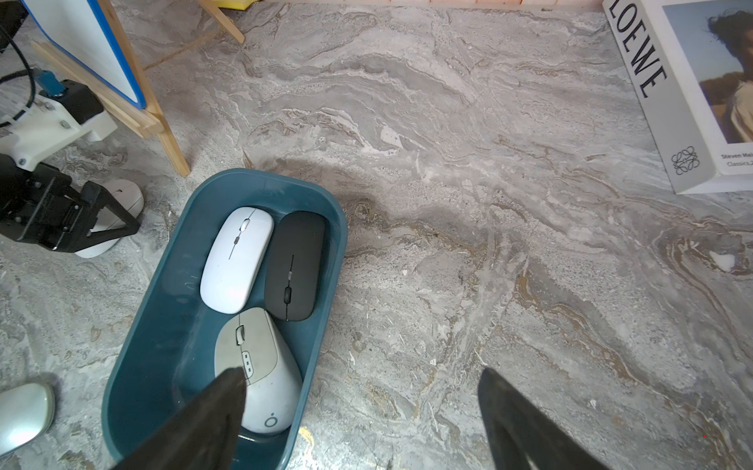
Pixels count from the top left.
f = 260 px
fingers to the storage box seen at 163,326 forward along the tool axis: 12.3cm
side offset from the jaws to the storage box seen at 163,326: left 19.1cm
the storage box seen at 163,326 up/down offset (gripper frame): down 9.9cm
